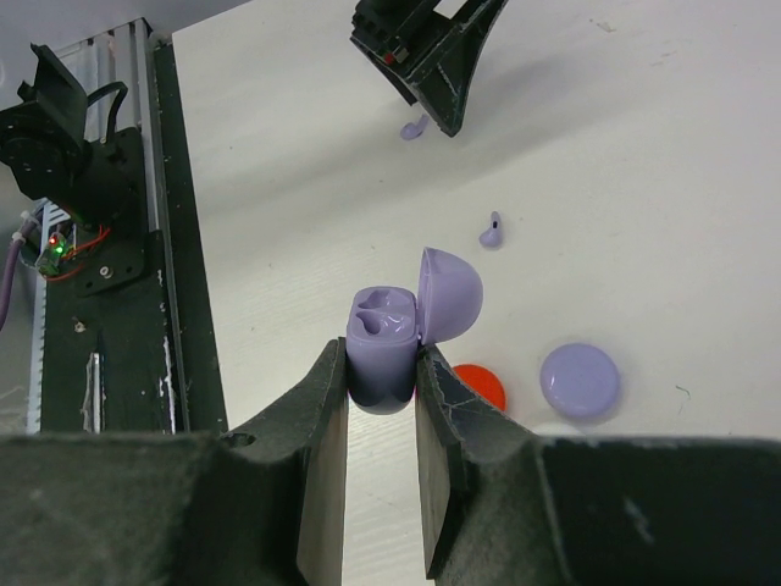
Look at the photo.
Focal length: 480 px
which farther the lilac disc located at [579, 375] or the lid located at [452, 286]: lilac disc
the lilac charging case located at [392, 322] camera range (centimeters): 13
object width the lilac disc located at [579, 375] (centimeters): 5
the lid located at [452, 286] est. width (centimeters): 2
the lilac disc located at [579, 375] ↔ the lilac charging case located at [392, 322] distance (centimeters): 21
